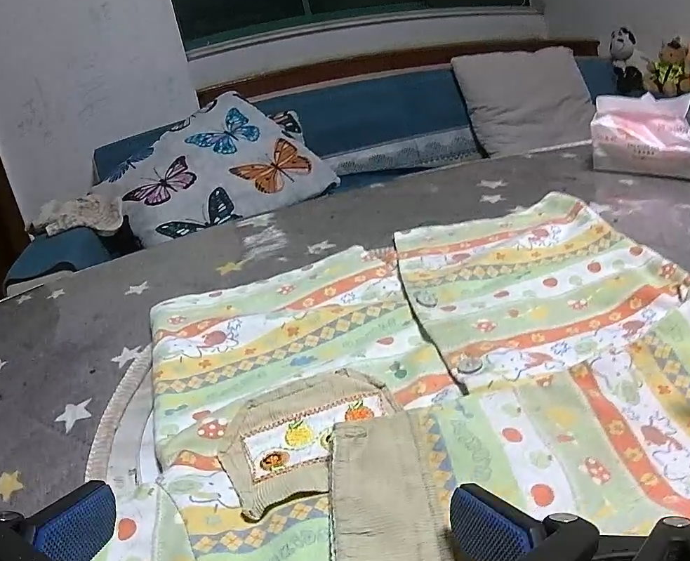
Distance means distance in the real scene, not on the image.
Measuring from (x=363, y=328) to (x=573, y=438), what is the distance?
0.464ft

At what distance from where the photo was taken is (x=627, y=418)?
18.3 cm

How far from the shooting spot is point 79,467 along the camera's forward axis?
0.217 metres

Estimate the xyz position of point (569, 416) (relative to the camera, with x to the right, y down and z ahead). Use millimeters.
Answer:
(89, 50, 186)

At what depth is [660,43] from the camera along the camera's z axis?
1.907 m

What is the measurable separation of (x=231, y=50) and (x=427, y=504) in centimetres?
233.5

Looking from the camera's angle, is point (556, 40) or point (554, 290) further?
point (556, 40)

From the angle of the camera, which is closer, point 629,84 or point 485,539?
point 485,539

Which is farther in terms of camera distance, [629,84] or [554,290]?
[629,84]

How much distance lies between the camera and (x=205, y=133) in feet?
4.994

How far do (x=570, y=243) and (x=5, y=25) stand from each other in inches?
77.76

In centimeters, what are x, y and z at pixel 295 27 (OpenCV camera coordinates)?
(-19.9, -119.7, 225.1)

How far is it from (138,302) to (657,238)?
405mm

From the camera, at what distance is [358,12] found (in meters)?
2.431

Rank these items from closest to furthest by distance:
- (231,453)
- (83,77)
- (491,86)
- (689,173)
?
(231,453) < (689,173) < (83,77) < (491,86)

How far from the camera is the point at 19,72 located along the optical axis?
1525 millimetres

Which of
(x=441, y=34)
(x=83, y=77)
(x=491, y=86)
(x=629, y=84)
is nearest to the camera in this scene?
(x=83, y=77)

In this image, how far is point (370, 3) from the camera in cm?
247.9

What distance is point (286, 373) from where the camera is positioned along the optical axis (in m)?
0.264

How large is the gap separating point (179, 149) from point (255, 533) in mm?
1484

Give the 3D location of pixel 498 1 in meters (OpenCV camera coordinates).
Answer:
(0.921, -1.643, 2.643)

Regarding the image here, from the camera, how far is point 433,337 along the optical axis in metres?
0.269

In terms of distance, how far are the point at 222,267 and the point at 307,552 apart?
0.970ft
